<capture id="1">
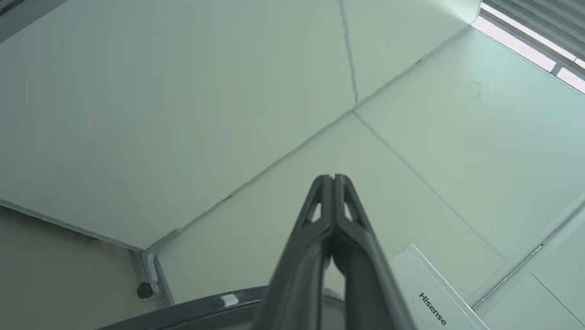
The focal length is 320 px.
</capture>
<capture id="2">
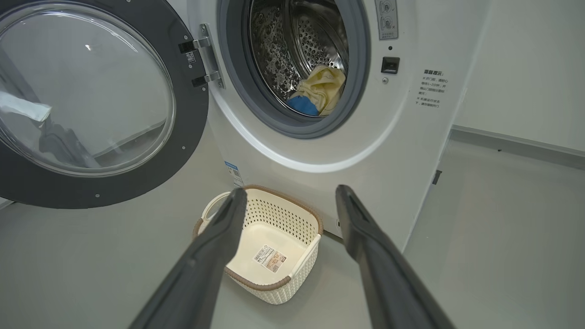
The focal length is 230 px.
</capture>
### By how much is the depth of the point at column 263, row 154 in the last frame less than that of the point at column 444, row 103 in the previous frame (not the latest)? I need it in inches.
16.0in

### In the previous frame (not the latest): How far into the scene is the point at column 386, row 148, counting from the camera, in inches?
38.7in

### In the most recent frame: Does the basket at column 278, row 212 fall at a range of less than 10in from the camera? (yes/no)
no

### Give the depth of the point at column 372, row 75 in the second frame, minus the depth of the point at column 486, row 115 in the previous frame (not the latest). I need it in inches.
-24.3in

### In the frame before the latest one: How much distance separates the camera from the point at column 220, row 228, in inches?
40.0in

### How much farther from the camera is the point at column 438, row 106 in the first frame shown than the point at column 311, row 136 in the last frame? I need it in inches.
20.7in

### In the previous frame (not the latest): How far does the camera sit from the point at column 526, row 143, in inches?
34.6in

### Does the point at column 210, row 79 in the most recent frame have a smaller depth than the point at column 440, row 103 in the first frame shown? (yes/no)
yes

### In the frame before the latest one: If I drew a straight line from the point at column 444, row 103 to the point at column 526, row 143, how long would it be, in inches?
10.8in

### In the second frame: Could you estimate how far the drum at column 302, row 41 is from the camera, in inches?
25.2in

